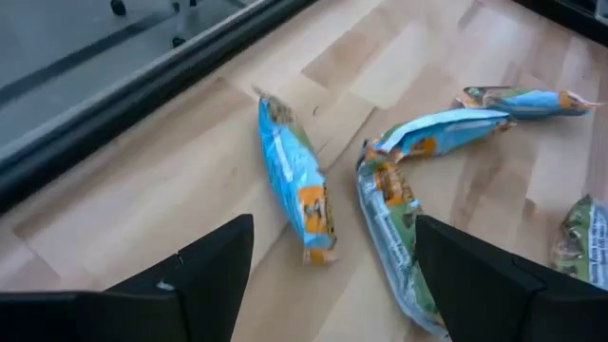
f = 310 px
Would you say the blue bar at pixel (296,180) is left or right of the gripper?
Left, I think.
From this vantage point, how far off is the blue bar at pixel (296,180)? Roughly is fine.
Depth: 19 centimetres.
